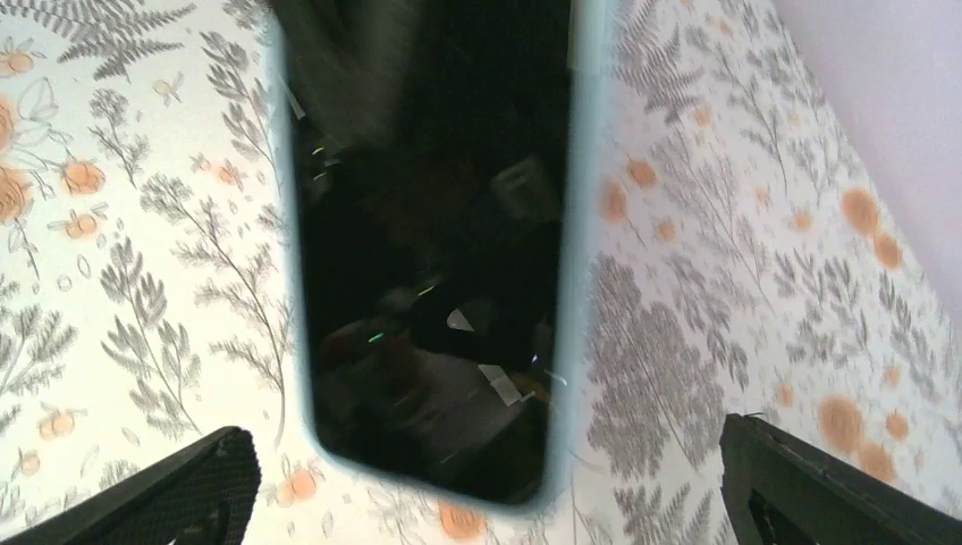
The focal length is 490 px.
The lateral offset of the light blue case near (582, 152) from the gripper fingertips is 6.1 cm right.
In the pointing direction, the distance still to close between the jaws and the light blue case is 27.9 cm.
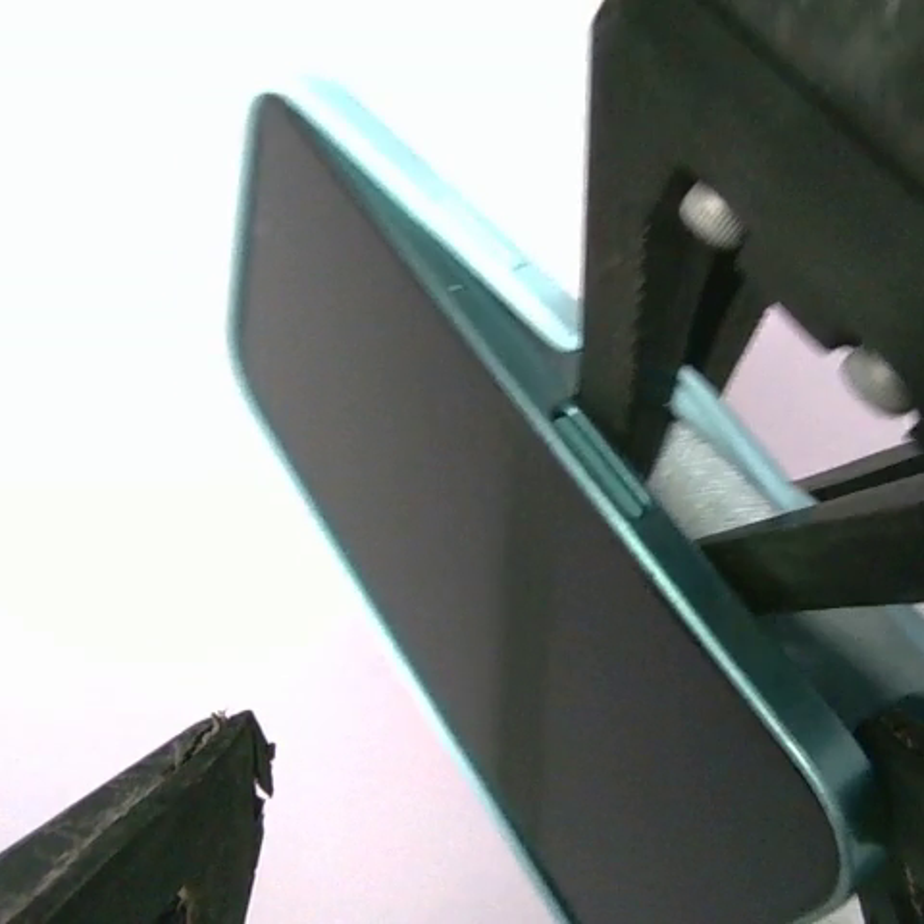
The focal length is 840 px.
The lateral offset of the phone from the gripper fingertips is 1.4 cm right.
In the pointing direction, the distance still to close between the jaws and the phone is 0.7 cm.
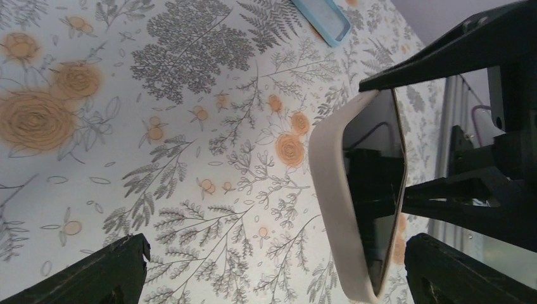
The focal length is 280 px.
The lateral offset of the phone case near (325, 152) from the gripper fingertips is 1.9 cm right.
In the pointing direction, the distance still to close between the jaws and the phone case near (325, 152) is 2.1 cm.
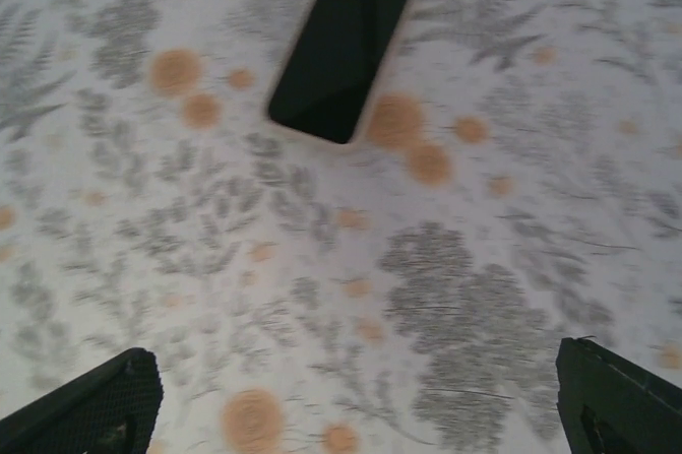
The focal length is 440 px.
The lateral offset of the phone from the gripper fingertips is 2.9 cm left.
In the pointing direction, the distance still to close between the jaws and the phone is 24.8 cm.
